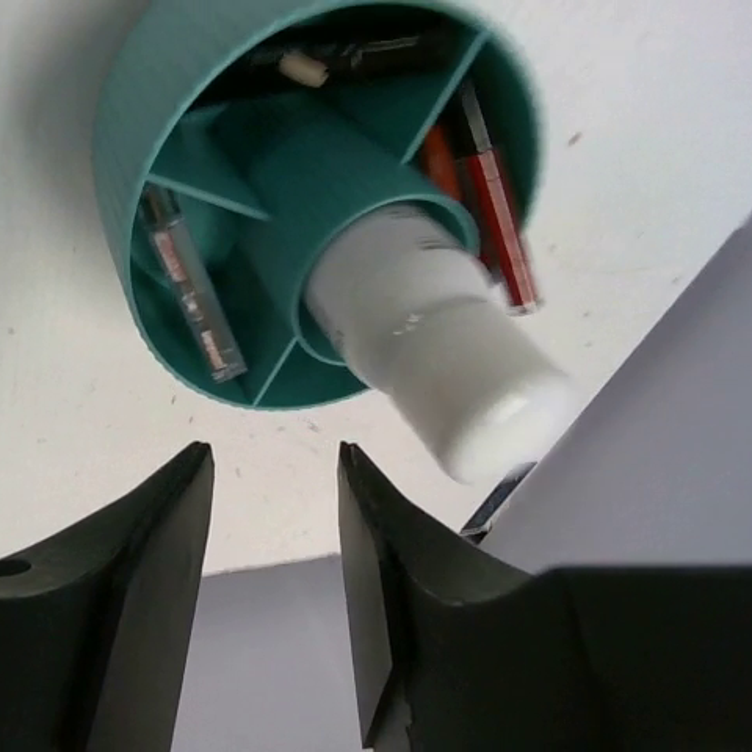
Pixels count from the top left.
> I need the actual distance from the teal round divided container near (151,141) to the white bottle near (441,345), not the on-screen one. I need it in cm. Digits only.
9.0
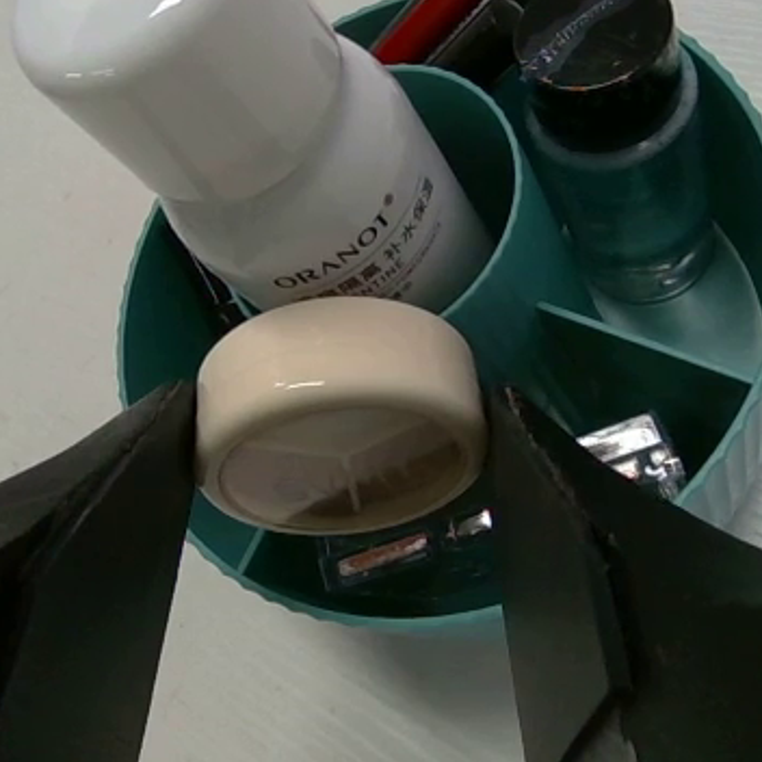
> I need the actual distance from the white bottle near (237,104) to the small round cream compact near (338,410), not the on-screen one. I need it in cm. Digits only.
4.7
